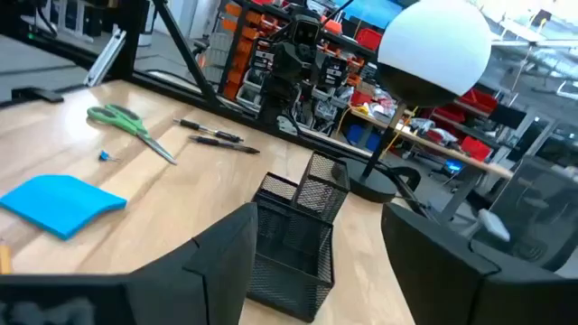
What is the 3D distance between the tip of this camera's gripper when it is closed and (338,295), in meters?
0.26

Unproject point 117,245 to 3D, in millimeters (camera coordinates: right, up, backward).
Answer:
(-164, -76, -275)

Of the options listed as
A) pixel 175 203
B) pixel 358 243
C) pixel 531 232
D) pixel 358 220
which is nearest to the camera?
pixel 175 203

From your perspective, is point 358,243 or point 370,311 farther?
point 358,243

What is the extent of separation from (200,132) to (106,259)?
0.36 m

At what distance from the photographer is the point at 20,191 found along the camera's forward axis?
0.28 meters

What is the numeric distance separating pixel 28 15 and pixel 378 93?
258.2 cm

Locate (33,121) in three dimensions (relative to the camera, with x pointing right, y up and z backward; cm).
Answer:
(-35.4, 6.0, -39.9)

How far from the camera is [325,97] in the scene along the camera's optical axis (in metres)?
2.30

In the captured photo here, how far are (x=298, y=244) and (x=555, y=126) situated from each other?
5148mm

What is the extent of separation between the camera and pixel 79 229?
10.72 inches

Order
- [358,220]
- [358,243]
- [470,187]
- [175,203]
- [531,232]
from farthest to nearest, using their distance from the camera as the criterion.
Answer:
[470,187]
[531,232]
[358,220]
[358,243]
[175,203]

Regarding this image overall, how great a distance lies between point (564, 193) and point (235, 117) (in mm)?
1955

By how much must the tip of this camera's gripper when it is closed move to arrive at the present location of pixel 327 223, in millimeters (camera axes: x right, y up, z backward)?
(34, -52, -244)

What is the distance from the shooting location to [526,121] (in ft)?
13.56

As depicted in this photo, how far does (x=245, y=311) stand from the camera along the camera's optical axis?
0.27 meters

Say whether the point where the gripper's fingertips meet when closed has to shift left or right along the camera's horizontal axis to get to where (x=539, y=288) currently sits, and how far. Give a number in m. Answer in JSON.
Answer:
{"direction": "right", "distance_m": 0.029}

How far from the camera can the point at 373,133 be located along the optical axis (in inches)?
115.26

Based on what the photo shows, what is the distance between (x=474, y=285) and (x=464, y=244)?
1.4cm

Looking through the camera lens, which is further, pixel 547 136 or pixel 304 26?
pixel 547 136

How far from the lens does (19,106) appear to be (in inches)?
16.41

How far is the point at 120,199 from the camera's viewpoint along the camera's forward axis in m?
0.31

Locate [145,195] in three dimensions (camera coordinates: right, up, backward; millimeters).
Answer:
(-175, -37, -353)

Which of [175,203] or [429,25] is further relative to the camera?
[429,25]

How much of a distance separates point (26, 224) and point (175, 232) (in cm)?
12.7

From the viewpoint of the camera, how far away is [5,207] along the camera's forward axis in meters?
0.26

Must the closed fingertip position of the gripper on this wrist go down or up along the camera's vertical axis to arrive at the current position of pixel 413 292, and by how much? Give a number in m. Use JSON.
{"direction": "down", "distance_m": 0.018}
